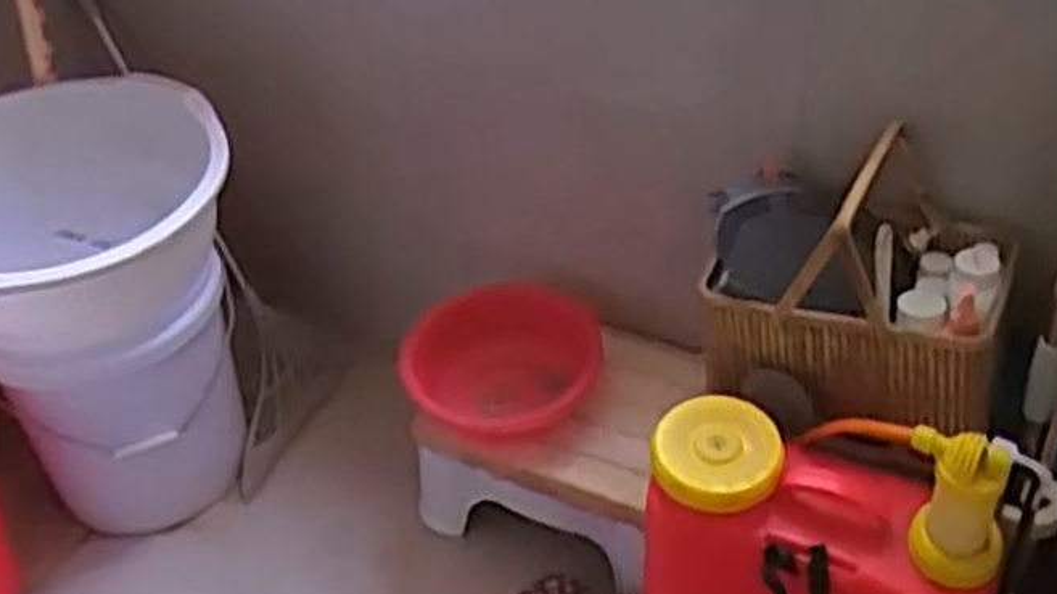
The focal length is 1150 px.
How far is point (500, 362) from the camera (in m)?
1.400
